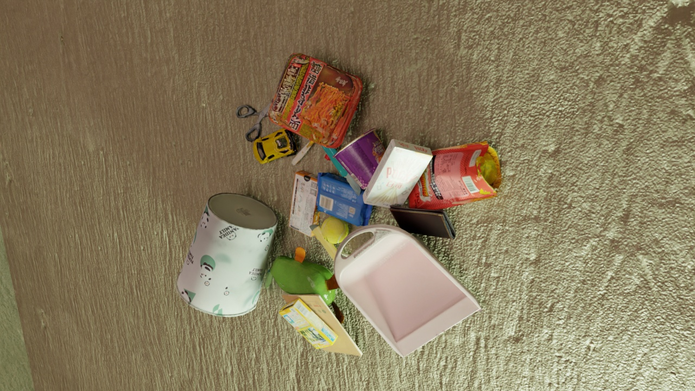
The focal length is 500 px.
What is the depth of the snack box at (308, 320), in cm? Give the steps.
Edges: (288, 304), (330, 345)
True size ≈ 14.7 cm
Size in pixels = √((330 − 288)² + (345 − 304)²) = 59 px
Distance from the camera = focal length × true size ÷ size in pixels = 500 × 14.7 ÷ 59 = 124.6 cm
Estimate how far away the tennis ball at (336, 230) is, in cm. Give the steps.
Edges: (320, 230), (349, 230)
True size ≈ 6.8 cm
Size in pixels = 349 − 320 = 29 px
Distance from the camera = focal length × true size ÷ size in pixels = 500 × 6.8 ÷ 29 = 117.2 cm
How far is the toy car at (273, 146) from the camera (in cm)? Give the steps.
Edges: (253, 152), (298, 138)
True size ≈ 11.7 cm
Size in pixels = √((298 − 253)² + (152 − 138)²) = 47 px
Distance from the camera = focal length × true size ÷ size in pixels = 500 × 11.7 ÷ 47 = 124.5 cm
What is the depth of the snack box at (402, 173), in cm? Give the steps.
Edges: (413, 143), (380, 206)
True size ≈ 14.3 cm
Size in pixels = √((413 − 380)² + (206 − 143)²) = 71 px
Distance from the camera = focal length × true size ÷ size in pixels = 500 × 14.3 ÷ 71 = 100.7 cm
